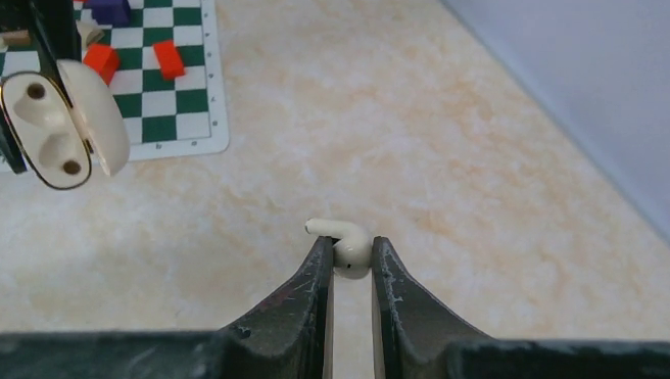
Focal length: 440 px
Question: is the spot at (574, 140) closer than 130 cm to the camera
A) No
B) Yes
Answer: B

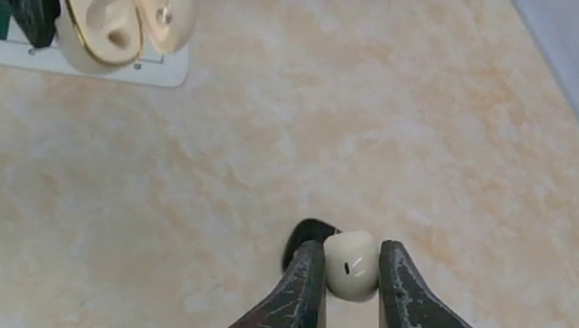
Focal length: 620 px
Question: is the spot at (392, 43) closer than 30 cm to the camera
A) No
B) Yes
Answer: A

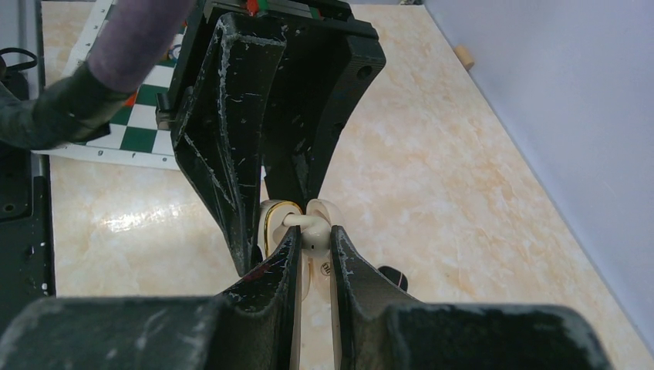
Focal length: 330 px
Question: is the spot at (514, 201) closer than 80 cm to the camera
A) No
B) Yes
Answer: B

